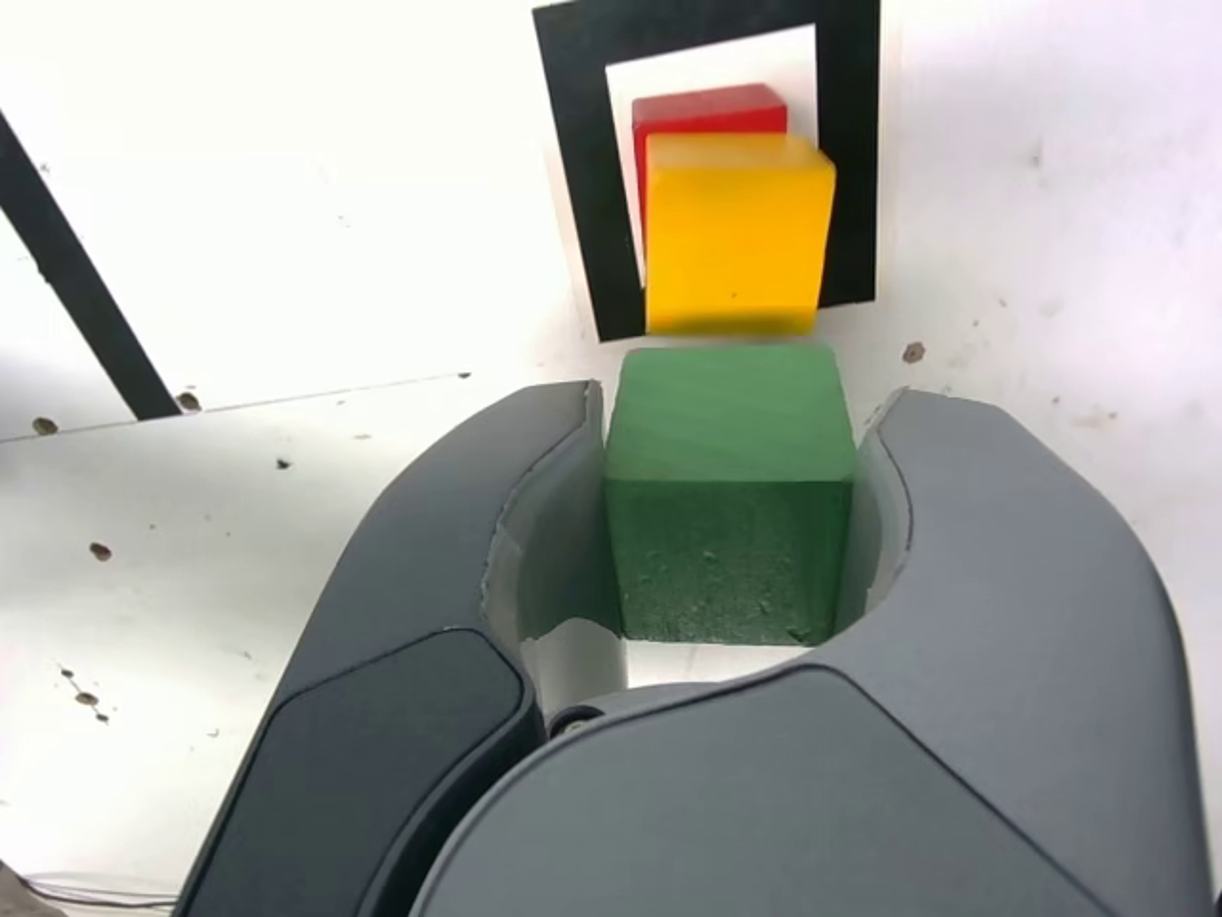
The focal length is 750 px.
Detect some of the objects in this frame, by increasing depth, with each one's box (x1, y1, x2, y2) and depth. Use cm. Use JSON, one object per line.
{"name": "yellow cube", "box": [645, 134, 834, 334], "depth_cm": 16.2}
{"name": "red cube", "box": [632, 84, 787, 237], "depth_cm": 19.2}

